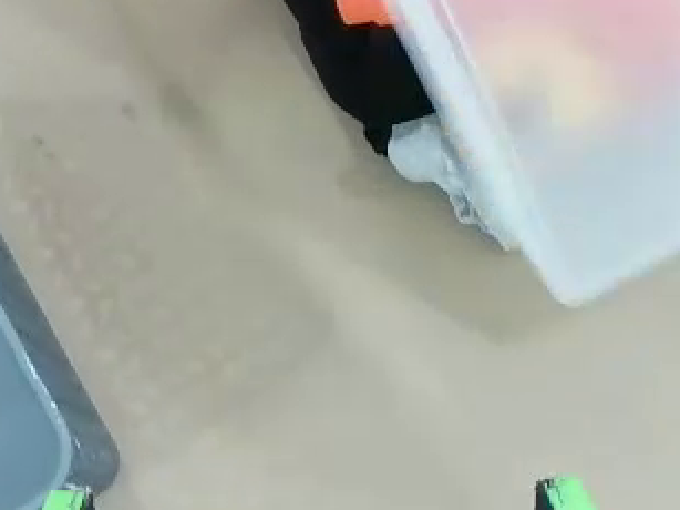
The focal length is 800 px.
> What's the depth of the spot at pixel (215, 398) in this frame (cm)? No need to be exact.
Roughly 42 centimetres.
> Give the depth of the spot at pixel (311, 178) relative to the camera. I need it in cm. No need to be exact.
Roughly 46 centimetres.
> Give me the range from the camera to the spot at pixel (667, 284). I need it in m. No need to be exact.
Roughly 0.45 metres.
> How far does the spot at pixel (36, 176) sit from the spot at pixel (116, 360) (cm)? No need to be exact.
Roughly 12 centimetres.
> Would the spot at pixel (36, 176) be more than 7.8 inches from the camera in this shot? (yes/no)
Yes.
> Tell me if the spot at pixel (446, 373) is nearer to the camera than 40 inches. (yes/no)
Yes.
